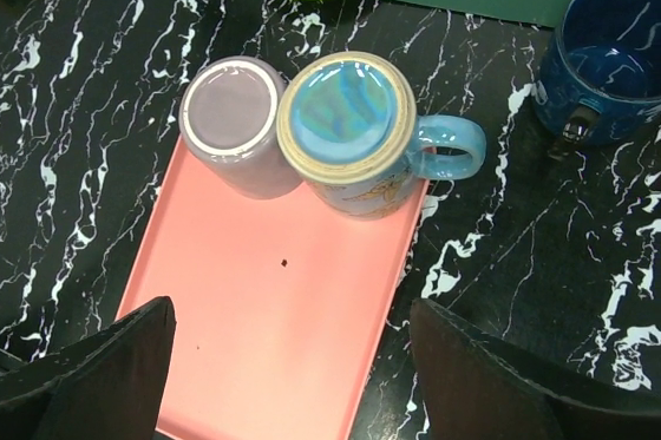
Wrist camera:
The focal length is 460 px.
Q: With the camera turned upside down around its lens axis, which side of the blue mug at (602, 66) would the handle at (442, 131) be on, right or left?
A: Right
Q: After a left-right flip of the image, is the handle to the left or right of the blue mug?
A: Right
